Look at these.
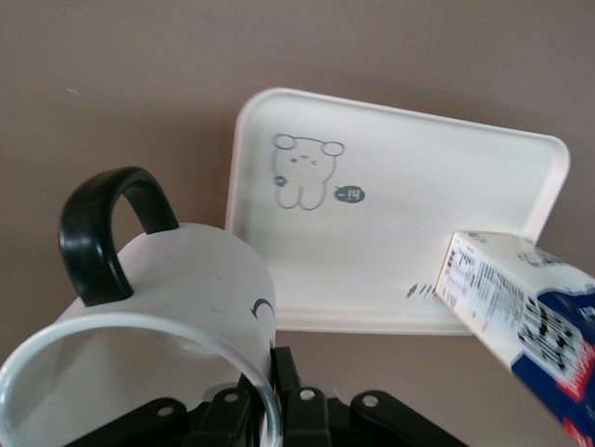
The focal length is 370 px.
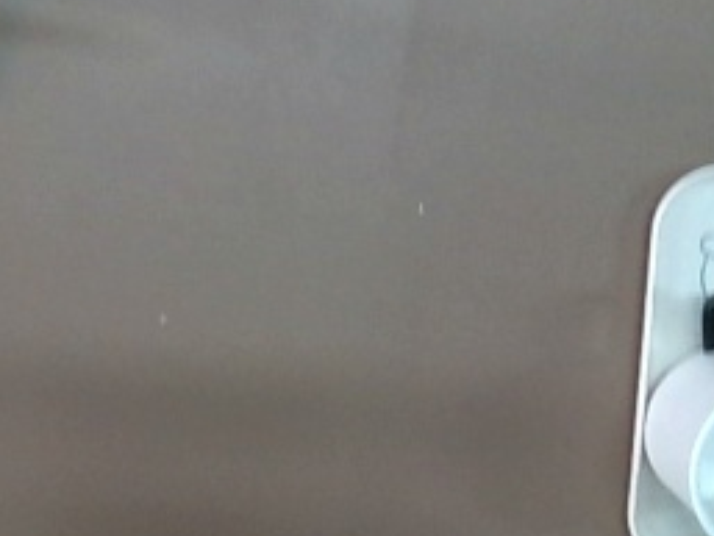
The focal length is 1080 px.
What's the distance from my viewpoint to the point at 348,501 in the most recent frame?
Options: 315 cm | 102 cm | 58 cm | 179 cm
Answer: 58 cm
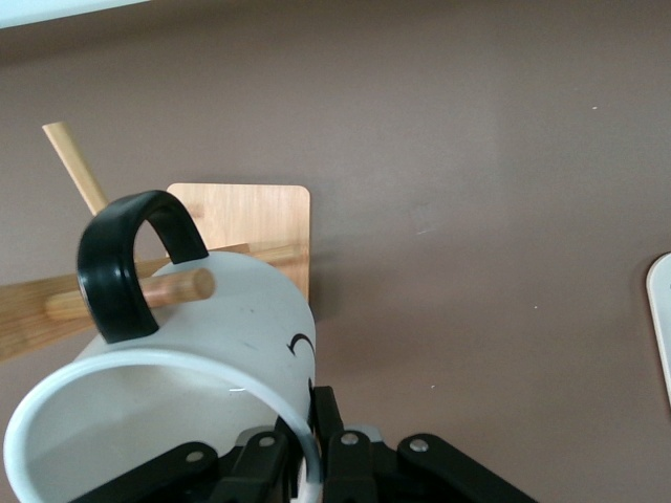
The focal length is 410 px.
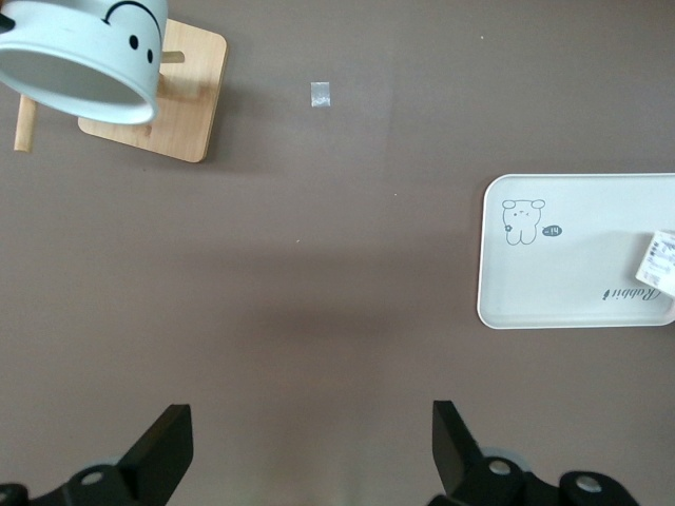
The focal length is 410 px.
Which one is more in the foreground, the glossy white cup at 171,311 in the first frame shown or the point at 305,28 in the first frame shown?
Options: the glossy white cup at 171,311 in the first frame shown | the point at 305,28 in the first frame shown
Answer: the glossy white cup at 171,311 in the first frame shown
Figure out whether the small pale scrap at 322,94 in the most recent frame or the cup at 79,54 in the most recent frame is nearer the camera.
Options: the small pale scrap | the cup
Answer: the cup
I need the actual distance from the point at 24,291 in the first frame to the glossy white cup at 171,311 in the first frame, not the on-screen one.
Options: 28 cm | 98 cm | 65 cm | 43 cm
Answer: 28 cm
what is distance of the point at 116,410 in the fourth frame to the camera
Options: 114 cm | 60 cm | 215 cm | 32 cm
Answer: 60 cm
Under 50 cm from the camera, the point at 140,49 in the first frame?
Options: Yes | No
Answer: Yes
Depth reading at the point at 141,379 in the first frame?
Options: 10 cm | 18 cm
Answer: 18 cm
